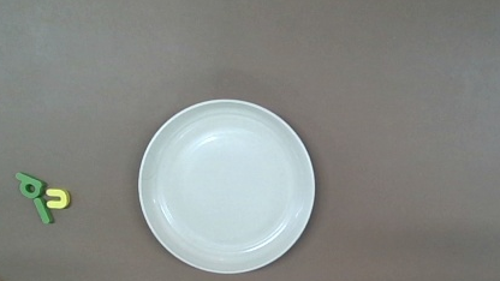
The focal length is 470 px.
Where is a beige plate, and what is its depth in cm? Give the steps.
Location: (227, 187)
Edges: (138, 186), (315, 186)
Size in the image = 315 - 138 = 177 px
Real size: about 19.9 cm
Distance = focal length * real size / size in the image = 470 * 19.9 / 177 = 52.8 cm
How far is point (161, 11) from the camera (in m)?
0.52
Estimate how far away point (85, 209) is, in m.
0.56
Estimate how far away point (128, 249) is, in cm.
56.4
